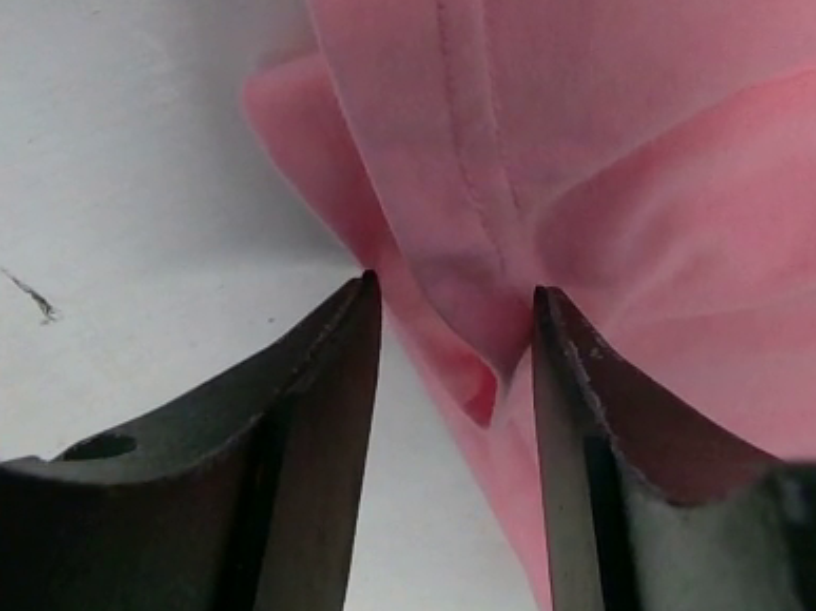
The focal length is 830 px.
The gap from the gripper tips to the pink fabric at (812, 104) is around 7.3 centimetres.
